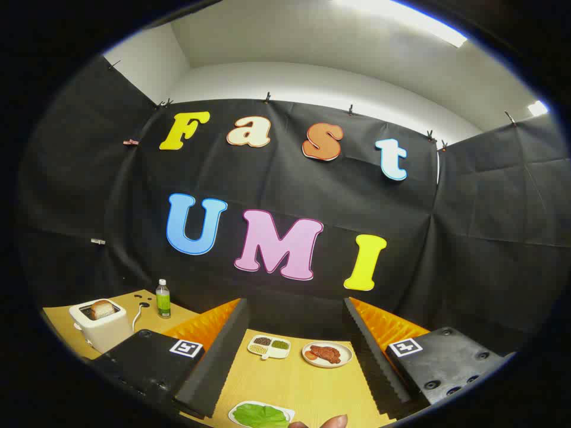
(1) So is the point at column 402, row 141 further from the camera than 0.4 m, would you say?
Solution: Yes
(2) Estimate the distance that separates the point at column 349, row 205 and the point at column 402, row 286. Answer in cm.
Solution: 52.4 cm
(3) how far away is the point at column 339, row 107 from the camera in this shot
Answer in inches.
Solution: 37.4 in
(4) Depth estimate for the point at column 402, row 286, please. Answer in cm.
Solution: 75.1 cm
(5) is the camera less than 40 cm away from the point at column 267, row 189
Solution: No
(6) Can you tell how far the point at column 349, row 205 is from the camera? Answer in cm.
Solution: 81.7 cm
